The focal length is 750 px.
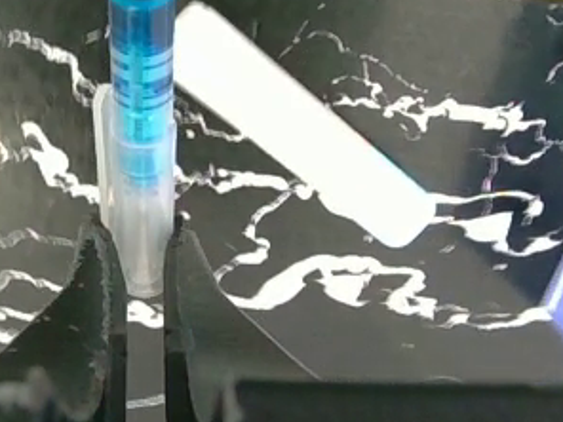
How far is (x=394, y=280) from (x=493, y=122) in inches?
2.88

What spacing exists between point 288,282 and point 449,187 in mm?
71

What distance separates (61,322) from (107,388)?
22 millimetres

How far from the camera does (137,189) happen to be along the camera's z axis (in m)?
0.132

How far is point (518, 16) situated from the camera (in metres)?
0.266

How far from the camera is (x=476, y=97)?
0.278 meters

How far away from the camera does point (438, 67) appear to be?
0.873 feet

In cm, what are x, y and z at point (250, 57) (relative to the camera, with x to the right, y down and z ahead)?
(-1.0, -4.7, 22.8)

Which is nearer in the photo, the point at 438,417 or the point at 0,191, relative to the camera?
the point at 438,417

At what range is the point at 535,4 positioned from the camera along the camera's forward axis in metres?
0.266

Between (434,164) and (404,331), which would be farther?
(404,331)

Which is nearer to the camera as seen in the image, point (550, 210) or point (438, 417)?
point (438, 417)

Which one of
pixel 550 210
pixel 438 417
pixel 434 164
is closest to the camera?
pixel 438 417

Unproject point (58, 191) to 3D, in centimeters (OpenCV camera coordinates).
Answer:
(-7.4, -0.6, 24.0)

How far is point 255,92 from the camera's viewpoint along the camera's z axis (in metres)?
0.231

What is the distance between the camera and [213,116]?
0.246 m

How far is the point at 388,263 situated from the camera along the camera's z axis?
0.307 m

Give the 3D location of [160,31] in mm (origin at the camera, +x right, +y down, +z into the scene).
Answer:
(-18, -27, 109)

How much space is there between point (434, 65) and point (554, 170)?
0.077m

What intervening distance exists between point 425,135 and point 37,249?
0.473ft

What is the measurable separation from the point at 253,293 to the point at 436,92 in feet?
0.329

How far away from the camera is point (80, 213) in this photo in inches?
9.77

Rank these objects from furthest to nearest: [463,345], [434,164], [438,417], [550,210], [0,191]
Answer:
[463,345], [550,210], [434,164], [0,191], [438,417]
